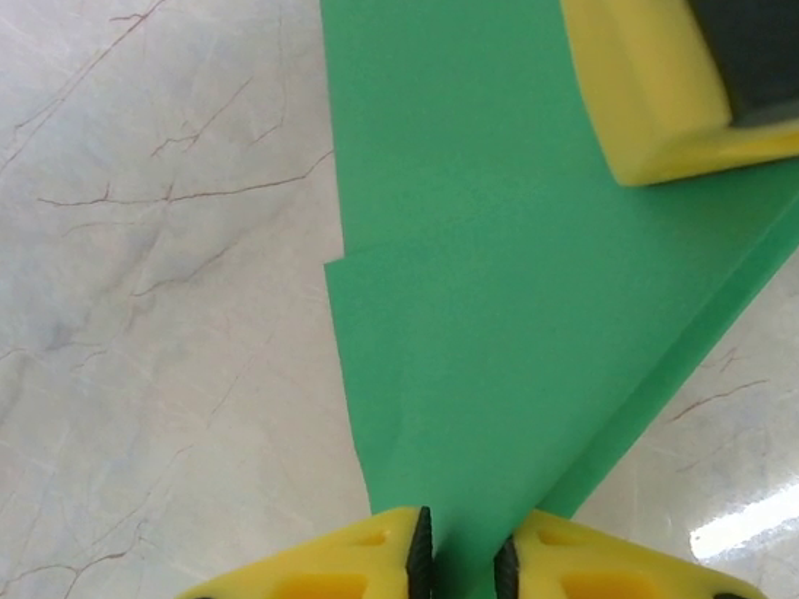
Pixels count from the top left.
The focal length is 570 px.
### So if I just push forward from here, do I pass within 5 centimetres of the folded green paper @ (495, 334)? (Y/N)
Y

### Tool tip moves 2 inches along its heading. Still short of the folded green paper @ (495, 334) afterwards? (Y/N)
N

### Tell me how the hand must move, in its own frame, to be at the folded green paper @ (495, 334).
right by 0.6 centimetres, then up by 2.6 centimetres, then forward by 2.2 centimetres

